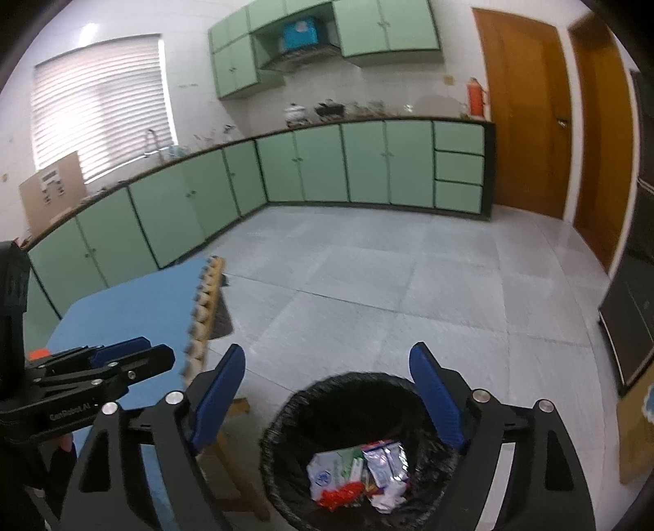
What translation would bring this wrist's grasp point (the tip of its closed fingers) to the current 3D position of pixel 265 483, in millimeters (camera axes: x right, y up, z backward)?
(-103, -295, -166)

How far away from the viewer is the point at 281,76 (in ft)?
6.619

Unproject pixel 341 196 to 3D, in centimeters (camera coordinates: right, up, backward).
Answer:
(11.7, 70.8, -209.0)

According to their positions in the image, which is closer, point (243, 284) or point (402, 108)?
point (243, 284)

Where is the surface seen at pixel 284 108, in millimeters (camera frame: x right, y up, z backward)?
(-493, 1904, -2310)

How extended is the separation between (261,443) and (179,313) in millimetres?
261

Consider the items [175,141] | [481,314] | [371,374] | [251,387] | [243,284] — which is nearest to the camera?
[371,374]

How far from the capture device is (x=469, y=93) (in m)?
1.217

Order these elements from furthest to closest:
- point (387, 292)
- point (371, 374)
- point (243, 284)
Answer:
1. point (243, 284)
2. point (387, 292)
3. point (371, 374)

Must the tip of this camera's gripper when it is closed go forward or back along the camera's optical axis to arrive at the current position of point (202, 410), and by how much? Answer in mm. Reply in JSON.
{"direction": "back", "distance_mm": 58}

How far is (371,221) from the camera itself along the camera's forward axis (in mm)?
1799

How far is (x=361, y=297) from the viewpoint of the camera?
3.679ft

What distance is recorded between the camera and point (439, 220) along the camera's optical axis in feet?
5.551

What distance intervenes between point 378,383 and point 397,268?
2.950 feet

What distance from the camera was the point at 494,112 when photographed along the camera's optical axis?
145.0 centimetres

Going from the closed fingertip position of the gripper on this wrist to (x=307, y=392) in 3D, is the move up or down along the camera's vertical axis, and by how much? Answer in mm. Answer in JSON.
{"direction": "down", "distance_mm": 181}

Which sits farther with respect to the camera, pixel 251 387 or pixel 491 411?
pixel 251 387

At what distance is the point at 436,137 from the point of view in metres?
1.441

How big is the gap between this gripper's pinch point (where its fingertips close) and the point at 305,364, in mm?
777

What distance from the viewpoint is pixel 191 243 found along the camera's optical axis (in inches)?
69.62

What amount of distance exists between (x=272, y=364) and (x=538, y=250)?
5.585 feet

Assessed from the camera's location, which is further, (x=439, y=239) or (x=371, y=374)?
(x=439, y=239)

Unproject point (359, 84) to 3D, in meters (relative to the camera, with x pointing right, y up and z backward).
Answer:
(0.297, 1.850, -1.850)

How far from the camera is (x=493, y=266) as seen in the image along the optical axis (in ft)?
3.794

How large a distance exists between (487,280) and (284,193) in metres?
1.955

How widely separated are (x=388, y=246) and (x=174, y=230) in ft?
5.030

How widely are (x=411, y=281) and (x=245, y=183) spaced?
1.802 m
